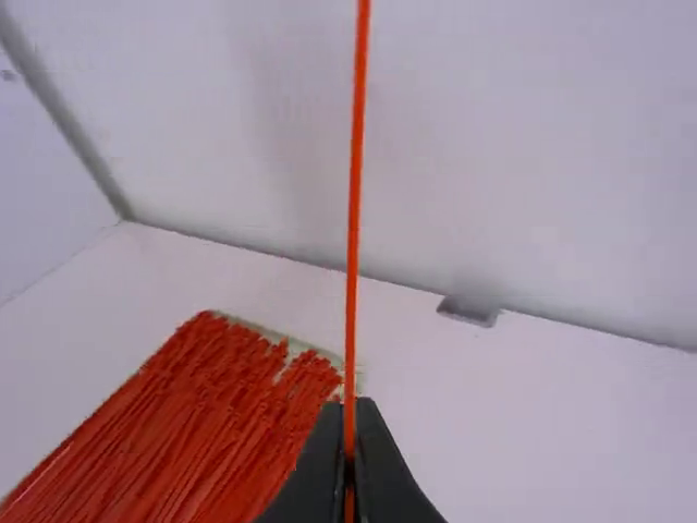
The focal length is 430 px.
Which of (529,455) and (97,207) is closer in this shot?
(529,455)

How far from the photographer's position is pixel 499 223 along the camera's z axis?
1.391 ft

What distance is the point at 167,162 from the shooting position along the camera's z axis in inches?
27.26

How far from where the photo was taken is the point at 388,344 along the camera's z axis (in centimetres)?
46.4

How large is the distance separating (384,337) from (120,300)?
0.430m

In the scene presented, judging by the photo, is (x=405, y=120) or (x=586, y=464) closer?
(x=586, y=464)

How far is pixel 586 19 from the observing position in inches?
11.29

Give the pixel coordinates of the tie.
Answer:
[354, 218]

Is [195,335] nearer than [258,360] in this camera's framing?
No

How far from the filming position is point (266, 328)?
0.516m

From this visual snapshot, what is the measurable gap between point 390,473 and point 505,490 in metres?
0.318

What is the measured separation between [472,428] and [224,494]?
0.724 feet

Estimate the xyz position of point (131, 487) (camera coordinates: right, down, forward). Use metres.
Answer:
(-0.201, 0.203, 0.389)

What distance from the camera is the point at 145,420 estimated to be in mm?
446

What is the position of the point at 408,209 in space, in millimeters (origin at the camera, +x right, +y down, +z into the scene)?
(66, -63, 477)

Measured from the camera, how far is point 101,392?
50.4 centimetres

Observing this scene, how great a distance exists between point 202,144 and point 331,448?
2.012 feet

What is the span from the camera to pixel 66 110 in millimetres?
762
